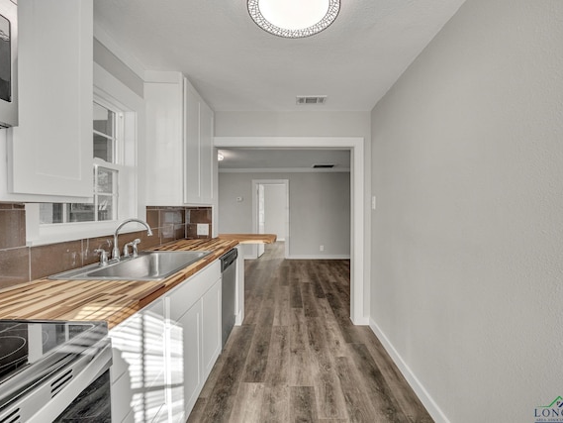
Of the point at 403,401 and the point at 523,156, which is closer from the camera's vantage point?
the point at 523,156

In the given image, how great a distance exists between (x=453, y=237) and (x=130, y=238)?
83.9 inches

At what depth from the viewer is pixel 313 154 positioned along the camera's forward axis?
543 cm

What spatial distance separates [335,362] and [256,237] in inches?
60.9

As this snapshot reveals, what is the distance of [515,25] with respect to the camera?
3.64 ft

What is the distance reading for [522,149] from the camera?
1.07 meters

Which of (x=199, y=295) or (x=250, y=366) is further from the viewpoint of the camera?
(x=250, y=366)

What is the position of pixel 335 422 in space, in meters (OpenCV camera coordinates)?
(0.32, 1.24, 1.71)

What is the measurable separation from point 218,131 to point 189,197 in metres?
1.06

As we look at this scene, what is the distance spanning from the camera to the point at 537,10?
1.01 metres

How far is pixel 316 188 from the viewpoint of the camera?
7.24 m

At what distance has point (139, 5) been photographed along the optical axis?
60.4 inches

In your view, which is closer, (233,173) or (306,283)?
(306,283)

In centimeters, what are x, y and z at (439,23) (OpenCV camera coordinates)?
(90, -107, 164)

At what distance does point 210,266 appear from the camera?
202cm

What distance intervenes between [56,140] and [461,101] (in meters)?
1.83

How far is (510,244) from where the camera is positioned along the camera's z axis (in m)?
1.13

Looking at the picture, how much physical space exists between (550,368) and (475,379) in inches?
19.2

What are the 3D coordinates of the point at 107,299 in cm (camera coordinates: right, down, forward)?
(-65, 33, 110)

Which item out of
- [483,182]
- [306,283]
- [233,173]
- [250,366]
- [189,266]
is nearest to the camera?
[483,182]

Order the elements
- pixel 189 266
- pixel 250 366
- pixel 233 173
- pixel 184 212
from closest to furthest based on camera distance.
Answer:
pixel 189 266, pixel 250 366, pixel 184 212, pixel 233 173

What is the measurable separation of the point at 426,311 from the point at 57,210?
2.28 meters

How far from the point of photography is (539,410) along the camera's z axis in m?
1.01
